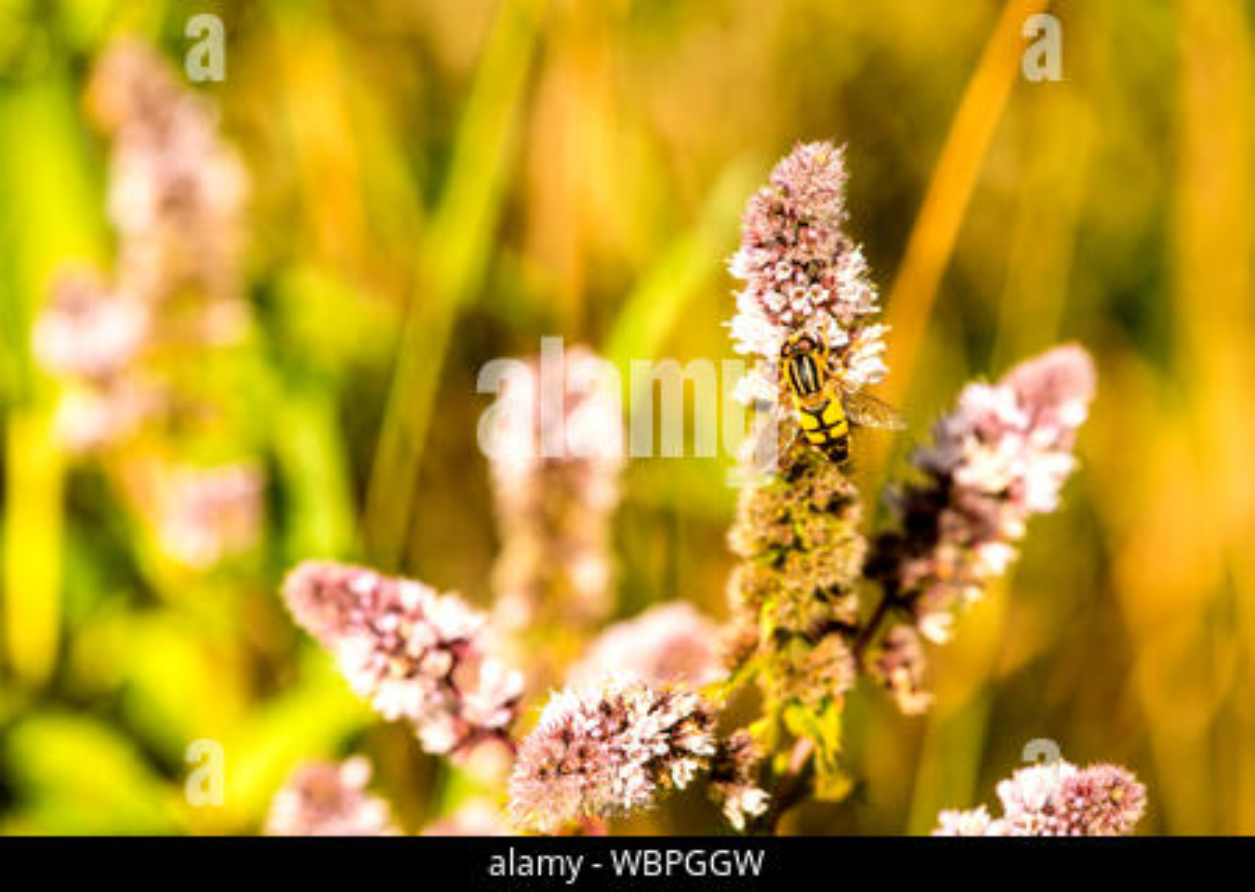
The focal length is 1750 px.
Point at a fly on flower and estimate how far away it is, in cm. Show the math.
Pixel: (824, 400)
Opposite edges: (782, 347), (849, 458)
Span in pixels = √((849 − 782)² + (458 − 347)²) = 130 px
Real span ≈ 1.2 cm
Depth = focal length × real span ÷ span in pixels = 1750 × 1.2 ÷ 130 = 16.2 cm
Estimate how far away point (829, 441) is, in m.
0.164
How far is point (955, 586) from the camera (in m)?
0.173
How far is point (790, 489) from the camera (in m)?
0.162
